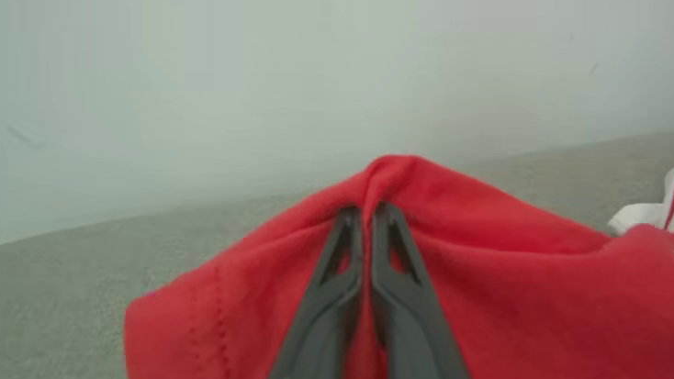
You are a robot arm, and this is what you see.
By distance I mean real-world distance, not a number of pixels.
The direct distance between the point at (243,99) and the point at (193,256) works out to 19.3 cm.
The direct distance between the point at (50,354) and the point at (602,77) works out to 49.8 cm.
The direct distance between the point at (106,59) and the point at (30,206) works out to 17.8 cm.
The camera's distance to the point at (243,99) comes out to 41.6 cm.
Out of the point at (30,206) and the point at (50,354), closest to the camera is the point at (50,354).
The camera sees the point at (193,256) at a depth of 26.6 cm.
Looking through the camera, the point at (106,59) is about 38.9 cm away.
